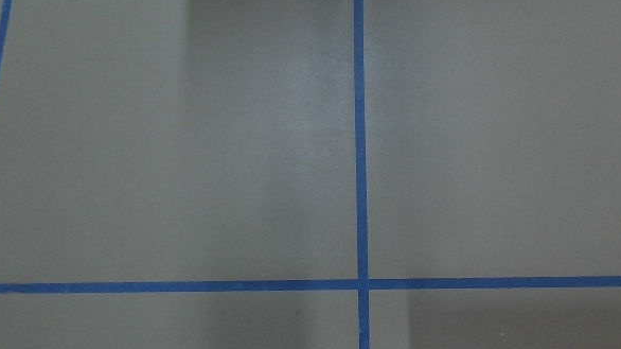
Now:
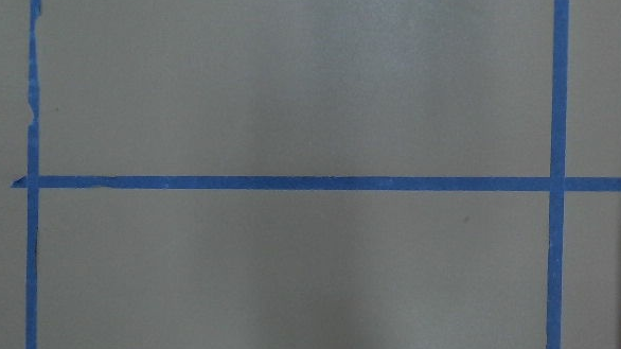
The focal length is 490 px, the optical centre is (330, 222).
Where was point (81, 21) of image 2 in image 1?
[13, 167]
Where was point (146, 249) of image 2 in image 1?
[44, 343]
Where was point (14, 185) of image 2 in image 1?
out of view
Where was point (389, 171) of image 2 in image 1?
[240, 276]
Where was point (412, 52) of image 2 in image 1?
[258, 190]
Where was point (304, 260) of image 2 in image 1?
[172, 348]
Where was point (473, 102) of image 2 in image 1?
[301, 225]
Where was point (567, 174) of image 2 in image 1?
[370, 276]
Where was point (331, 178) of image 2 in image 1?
[196, 283]
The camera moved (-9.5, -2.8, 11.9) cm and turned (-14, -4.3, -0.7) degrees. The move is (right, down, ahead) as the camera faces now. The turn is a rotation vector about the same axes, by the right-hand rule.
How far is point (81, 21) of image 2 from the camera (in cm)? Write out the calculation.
Match in image 1: (13, 167)
Lens distortion: small
Corrected for the turn = (13, 167) rotated by (14, 4.3, 0.7) degrees = (48, 41)
Disparity in x = 48 - 81 = -33 px
Pixels from centre = 48 - 330 = -282 px
Depth = (focal length * move right - pixels from centre * move ahead) / disparity = (490 * (-9.5) - (-282) * 11.9) / (-33) = (-4655 - (-3355.8)) / (-33) = -1299.2 / (-33) = 39.4 cm
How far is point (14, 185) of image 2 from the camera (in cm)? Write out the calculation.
Match in image 1: out of view, so can't triangulate
Depth ~ 39.5 cm
